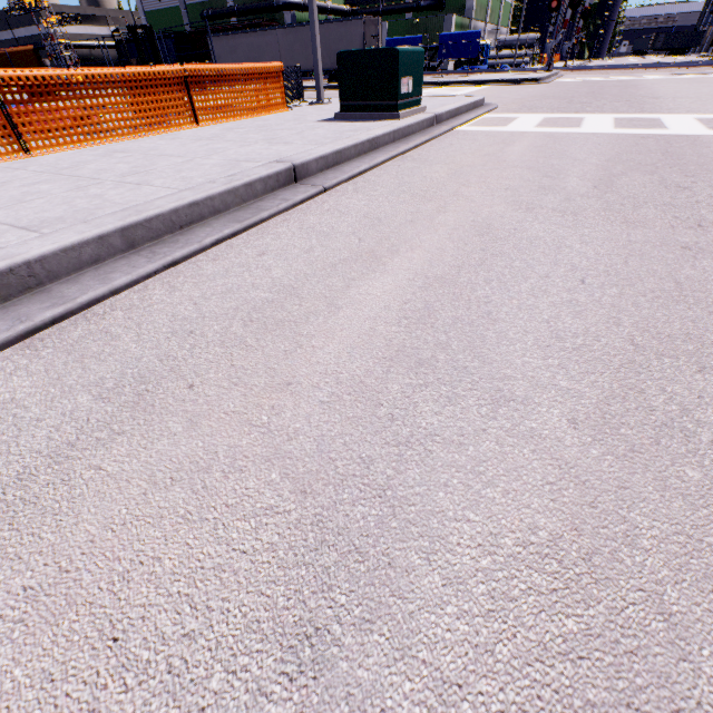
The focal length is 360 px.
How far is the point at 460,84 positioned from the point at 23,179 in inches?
917

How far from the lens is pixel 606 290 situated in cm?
215

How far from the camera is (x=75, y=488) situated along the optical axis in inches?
49.4

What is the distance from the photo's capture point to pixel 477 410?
1453 mm

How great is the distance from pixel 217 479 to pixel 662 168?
5815mm

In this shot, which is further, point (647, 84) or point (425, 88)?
point (425, 88)

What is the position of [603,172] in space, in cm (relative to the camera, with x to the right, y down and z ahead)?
(297, -222, 429)

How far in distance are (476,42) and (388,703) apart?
150ft

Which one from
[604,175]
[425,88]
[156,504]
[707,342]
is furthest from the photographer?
[425,88]

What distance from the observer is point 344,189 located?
164 inches

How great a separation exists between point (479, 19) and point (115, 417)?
2637 inches

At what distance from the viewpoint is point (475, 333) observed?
6.11 ft

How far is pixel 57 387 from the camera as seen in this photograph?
1.68 m

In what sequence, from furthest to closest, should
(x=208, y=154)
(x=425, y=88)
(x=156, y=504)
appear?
(x=425, y=88), (x=208, y=154), (x=156, y=504)

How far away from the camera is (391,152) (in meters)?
5.50

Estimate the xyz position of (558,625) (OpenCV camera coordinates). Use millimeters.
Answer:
(506, 674, 893)

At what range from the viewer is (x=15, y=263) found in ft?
7.16

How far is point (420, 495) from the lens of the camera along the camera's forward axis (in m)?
1.18

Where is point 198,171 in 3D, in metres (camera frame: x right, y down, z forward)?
(-1.81, -2.12, 4.08)

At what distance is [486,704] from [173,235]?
340cm

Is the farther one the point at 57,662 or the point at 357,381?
the point at 357,381

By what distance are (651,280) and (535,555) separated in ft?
6.77

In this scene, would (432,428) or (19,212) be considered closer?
(432,428)
